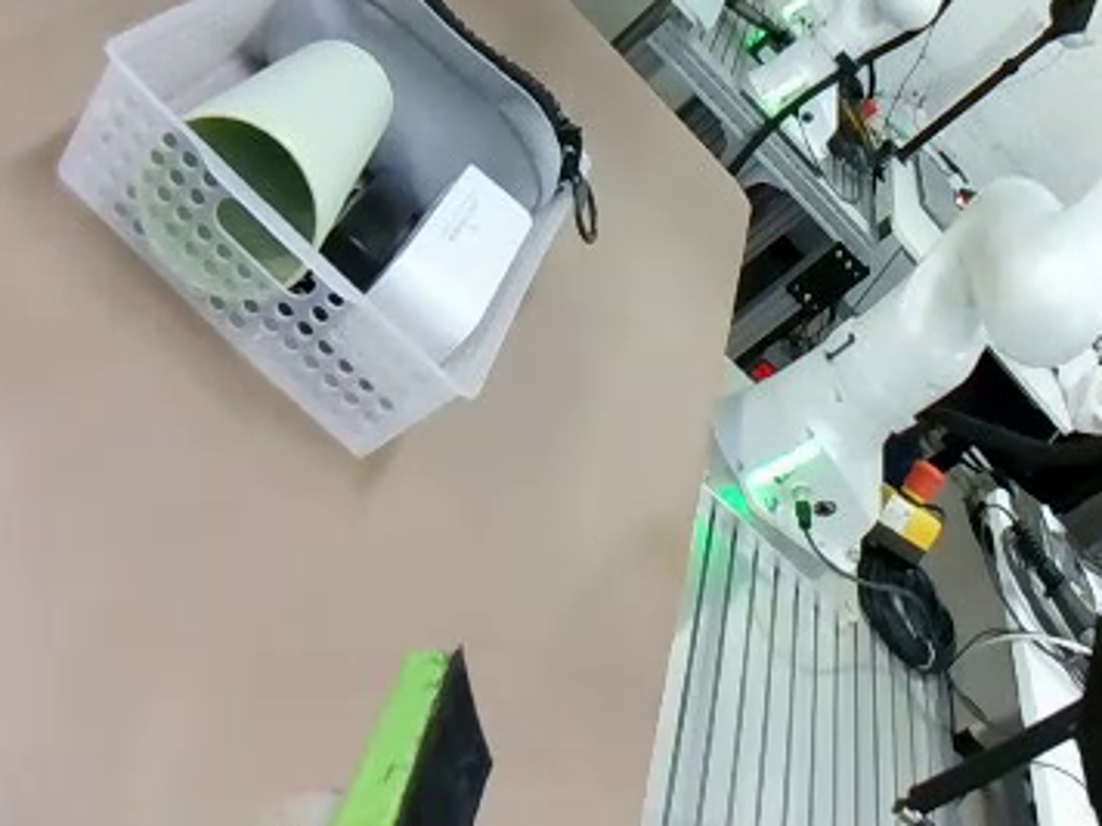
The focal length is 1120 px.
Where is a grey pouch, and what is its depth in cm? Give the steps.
Position in the image: (472, 103)
Endpoints: (373, 183), (500, 56)
Size in the image = √((500 − 373)² + (183 − 56)²) = 180 px
True size ≈ 10.3 cm
Distance = focal length × true size / size in the image = 1120 × 10.3 / 180 = 64.1 cm
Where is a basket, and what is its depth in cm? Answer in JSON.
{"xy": [134, 162], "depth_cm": 42.6}
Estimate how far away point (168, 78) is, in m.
0.50
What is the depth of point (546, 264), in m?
0.74
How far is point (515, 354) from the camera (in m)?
0.65
